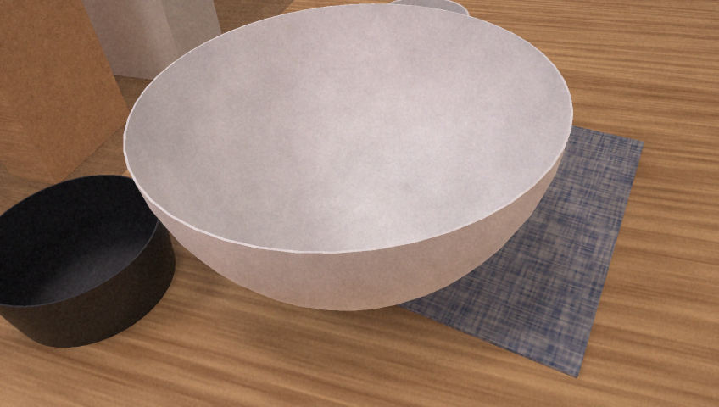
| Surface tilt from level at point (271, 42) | 80° |
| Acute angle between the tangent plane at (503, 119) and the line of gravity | 27° |
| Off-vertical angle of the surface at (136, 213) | 7° |
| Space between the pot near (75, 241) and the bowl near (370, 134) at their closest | 1.0 inches |
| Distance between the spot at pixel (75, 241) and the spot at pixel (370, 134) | 9.7 inches |
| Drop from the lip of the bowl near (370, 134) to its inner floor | 4.7 inches |
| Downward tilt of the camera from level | 43° |
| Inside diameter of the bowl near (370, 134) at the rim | 10.0 inches |
